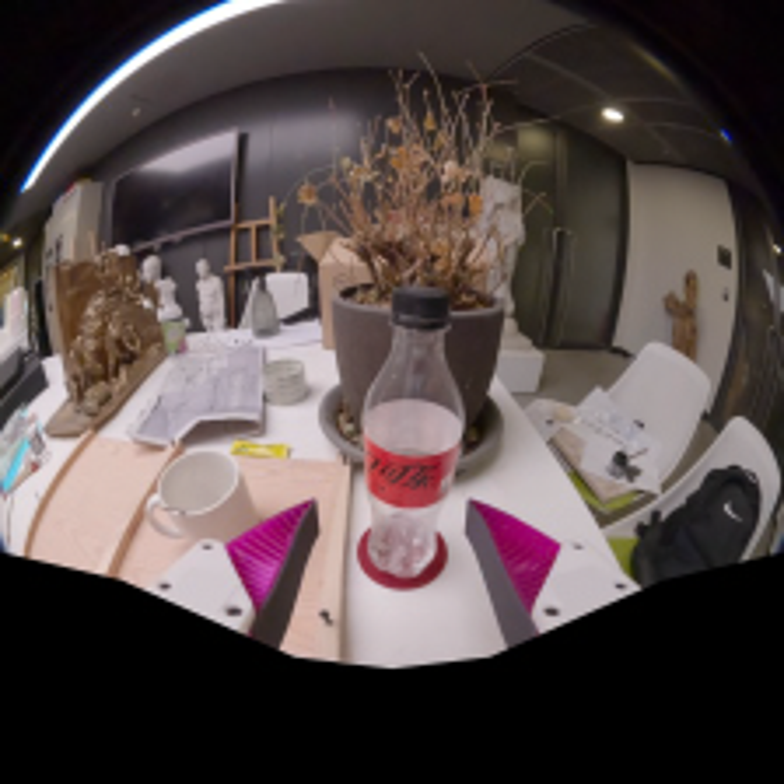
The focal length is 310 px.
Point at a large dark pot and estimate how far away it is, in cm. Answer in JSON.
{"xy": [362, 334], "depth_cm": 31.7}
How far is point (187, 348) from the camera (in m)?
0.703
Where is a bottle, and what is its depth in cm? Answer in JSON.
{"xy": [411, 414], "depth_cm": 15.8}
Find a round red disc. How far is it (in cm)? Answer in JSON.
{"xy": [400, 582], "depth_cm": 24.2}
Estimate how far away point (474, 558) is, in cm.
26.8
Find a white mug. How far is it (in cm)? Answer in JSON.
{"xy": [201, 495], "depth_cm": 27.0}
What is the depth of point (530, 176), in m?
2.131
